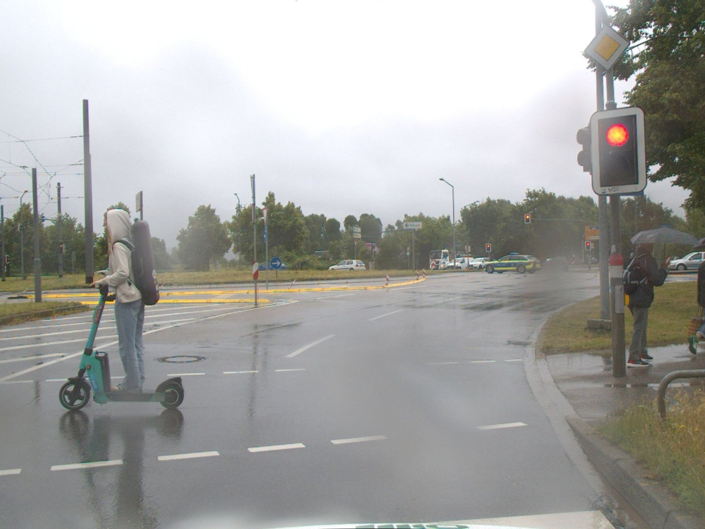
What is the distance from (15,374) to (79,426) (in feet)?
9.44

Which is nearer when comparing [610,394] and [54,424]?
[54,424]

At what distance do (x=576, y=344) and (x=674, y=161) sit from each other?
33.6ft

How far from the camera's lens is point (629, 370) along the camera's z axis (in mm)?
8837

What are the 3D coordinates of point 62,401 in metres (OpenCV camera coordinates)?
(-2.78, 1.26, 6.94)

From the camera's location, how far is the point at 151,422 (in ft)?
22.6

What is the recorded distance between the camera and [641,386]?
9074 mm

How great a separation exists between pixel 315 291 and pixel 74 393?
845 inches

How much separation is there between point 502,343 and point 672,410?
714cm

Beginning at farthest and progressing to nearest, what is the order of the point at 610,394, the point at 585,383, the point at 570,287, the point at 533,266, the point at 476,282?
the point at 533,266, the point at 476,282, the point at 570,287, the point at 585,383, the point at 610,394

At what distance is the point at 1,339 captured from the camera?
13103 mm

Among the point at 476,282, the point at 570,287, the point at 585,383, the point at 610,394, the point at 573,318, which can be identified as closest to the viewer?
the point at 610,394

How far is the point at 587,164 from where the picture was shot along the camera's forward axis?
879 cm

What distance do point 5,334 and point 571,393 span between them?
35.9ft

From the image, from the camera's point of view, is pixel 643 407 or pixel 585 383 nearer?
pixel 643 407

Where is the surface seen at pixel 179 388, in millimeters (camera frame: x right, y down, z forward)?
(-1704, 1167, 7101)

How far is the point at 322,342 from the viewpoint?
1259 centimetres

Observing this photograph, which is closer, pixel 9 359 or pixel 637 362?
pixel 637 362

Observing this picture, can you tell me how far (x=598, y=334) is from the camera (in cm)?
1256

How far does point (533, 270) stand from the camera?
186 feet

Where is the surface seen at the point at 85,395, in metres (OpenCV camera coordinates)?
(-2.59, 1.21, 7.00)

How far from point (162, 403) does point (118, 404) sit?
42 centimetres

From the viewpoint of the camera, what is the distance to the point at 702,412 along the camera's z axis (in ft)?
17.7
